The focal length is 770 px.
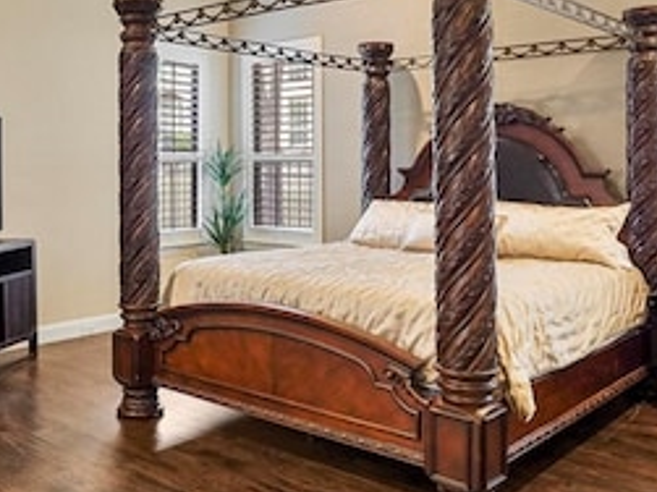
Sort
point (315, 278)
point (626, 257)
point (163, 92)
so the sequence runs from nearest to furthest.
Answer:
point (315, 278) < point (626, 257) < point (163, 92)

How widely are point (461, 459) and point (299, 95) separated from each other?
4.06m

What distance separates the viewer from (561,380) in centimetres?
354

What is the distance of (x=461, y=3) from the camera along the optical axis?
2.83m

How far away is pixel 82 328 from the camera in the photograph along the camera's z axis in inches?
226

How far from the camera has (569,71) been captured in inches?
196

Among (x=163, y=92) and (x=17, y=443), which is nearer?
(x=17, y=443)

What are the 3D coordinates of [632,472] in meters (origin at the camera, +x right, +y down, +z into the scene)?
(1.25, 0.93, 3.56)

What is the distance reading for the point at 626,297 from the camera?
13.6 ft

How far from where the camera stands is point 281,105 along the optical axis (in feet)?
21.4

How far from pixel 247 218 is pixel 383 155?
1659mm

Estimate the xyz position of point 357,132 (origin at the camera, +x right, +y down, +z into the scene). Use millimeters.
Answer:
(204, -902, 5985)

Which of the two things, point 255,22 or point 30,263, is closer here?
point 30,263

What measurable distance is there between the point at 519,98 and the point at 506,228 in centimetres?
117

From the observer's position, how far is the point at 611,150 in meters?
4.87

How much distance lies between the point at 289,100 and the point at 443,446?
408 centimetres

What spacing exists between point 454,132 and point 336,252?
1731 millimetres

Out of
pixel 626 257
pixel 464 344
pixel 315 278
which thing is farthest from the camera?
pixel 626 257

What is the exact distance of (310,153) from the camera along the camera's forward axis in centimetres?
634

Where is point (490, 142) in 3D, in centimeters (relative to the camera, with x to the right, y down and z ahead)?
(59, -39, 290)

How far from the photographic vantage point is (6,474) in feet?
10.7

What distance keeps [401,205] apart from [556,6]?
1.63 metres
